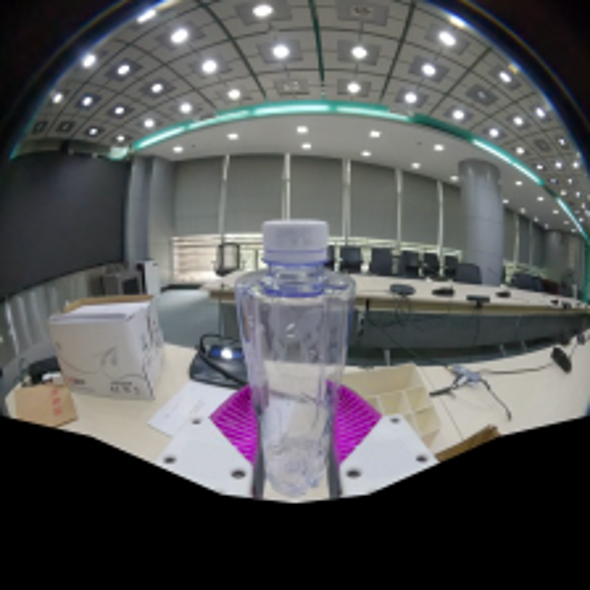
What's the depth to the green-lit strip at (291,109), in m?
2.600
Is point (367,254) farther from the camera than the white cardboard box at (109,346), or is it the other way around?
point (367,254)
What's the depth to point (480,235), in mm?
3056
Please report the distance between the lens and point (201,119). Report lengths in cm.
258.1
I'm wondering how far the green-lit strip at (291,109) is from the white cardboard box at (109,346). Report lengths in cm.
365.4
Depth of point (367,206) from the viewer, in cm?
493.0
